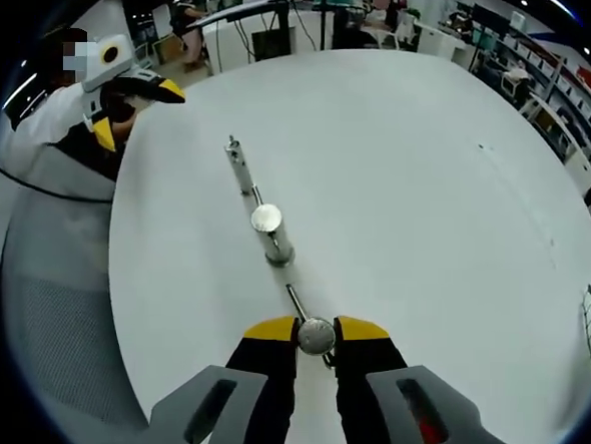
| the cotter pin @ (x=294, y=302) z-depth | 16.0 cm |
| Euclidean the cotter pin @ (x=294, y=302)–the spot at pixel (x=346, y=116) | 25.7 cm |
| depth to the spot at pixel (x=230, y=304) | 16.4 cm |
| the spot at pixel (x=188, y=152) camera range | 26.3 cm |
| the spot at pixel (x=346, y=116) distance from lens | 27.7 cm |
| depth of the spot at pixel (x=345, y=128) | 26.2 cm |
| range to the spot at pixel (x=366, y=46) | 159.5 cm |
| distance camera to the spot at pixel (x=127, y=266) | 18.5 cm |
